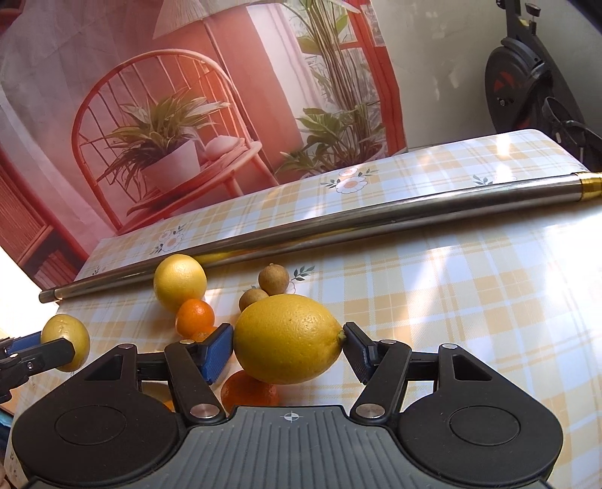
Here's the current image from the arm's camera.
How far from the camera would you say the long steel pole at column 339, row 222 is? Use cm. 24.4
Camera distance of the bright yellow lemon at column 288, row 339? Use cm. 11.8
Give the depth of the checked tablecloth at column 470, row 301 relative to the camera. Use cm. 17.1
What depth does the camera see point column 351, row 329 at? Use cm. 12.2
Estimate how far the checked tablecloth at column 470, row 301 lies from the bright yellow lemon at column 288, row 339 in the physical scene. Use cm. 14.3
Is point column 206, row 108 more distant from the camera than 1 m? No
